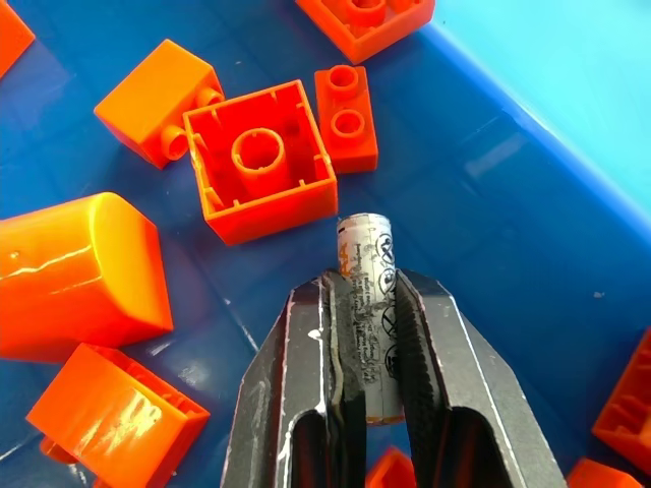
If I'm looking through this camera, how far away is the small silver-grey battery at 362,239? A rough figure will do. Its depth is about 9 cm.
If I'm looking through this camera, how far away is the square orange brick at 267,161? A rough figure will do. Its depth is about 11 cm.
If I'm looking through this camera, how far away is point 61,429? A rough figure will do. Its depth is about 8 cm.
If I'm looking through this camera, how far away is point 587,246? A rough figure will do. Its depth is about 10 cm.
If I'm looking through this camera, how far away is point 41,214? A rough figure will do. Its depth is about 9 cm.
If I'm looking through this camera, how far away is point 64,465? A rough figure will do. Its depth is about 10 cm.
